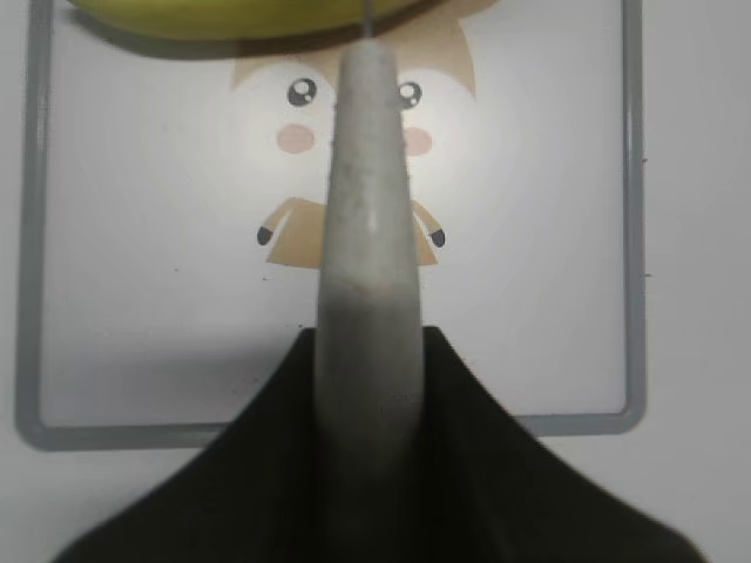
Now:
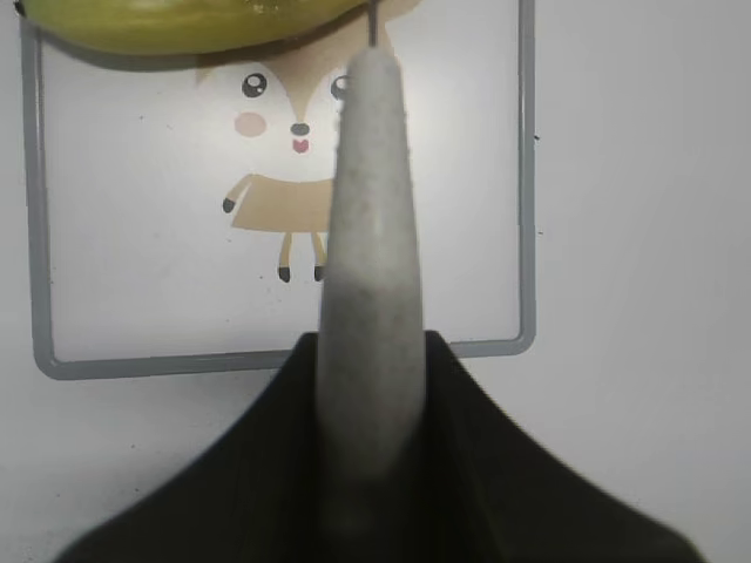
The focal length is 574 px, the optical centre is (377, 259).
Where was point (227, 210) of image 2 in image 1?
[262, 241]
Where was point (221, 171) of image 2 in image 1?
[257, 193]
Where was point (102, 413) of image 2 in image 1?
[96, 494]
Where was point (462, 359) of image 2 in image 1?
[551, 436]
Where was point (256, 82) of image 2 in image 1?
[304, 89]
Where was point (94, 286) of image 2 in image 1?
[94, 333]
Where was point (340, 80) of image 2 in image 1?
[406, 87]
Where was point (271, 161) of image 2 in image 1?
[319, 182]
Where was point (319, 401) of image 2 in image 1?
on the gripper
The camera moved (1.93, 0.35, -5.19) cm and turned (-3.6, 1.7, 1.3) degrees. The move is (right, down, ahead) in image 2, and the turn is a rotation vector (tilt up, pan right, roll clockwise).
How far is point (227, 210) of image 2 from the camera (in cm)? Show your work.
Match in image 1: (262, 241)
Lens distortion: small
Corrected for the turn = (262, 241) rotated by (3.6, -1.7, -1.3) degrees = (243, 207)
Disparity in x = 243 - 227 = 16 px
Pixels from centre = 243 - 377 = -134 px
Depth = (focal length × move right - pixels from centre × move ahead) / disparity = (574 × 1.93 - (-134) × (-5.19)) / 16 = (1107.82 - 695.46) / 16 = 412.36 / 16 = 25.8 cm
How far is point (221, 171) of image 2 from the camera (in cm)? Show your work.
Match in image 1: (257, 193)
Lens distortion: small
Corrected for the turn = (257, 193) rotated by (3.6, -1.7, -1.3) degrees = (236, 159)
Disparity in x = 236 - 221 = 15 px
Pixels from centre = 236 - 377 = -141 px
Depth = (focal length × move right - pixels from centre × move ahead) / disparity = (574 × 1.93 - (-141) × (-5.19)) / 15 = (1107.82 - 731.79) / 15 = 376.03 / 15 = 25.1 cm
